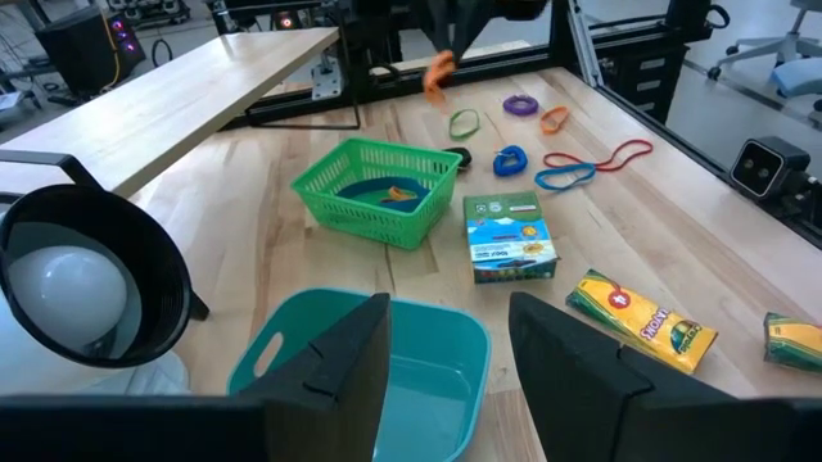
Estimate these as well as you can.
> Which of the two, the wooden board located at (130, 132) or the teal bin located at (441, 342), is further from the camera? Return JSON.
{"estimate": "wooden board"}
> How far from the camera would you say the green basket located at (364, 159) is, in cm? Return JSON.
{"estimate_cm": 50.2}
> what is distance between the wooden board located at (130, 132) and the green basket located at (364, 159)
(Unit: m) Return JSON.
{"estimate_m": 0.235}
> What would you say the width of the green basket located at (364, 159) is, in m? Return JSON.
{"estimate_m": 0.160}
